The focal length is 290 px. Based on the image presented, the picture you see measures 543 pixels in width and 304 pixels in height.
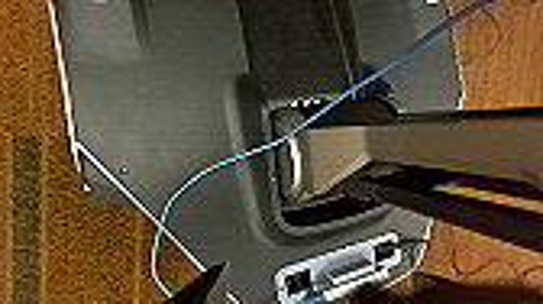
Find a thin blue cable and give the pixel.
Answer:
(266, 147)

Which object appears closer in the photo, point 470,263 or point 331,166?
point 331,166

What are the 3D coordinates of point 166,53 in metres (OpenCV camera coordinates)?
(-0.137, -0.130, 0.384)

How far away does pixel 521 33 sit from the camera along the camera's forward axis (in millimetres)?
1054

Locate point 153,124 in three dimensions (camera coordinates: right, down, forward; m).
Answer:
(-0.154, -0.036, 0.385)

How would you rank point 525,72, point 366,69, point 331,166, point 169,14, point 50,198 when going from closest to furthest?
point 331,166 → point 169,14 → point 366,69 → point 50,198 → point 525,72

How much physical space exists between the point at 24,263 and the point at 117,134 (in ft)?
1.50

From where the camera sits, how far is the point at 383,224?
49.5cm

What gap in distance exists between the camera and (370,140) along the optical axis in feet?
0.83

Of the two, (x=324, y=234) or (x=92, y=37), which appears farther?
(x=324, y=234)

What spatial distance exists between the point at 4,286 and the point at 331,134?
71.9 cm

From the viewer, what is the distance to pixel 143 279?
0.67 meters

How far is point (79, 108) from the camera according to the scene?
35.1cm

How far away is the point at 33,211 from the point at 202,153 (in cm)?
44.6

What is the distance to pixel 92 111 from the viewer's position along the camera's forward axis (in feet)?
1.17

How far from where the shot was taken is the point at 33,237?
1.958 ft

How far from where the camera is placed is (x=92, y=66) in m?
0.36

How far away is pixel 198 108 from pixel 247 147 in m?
0.08
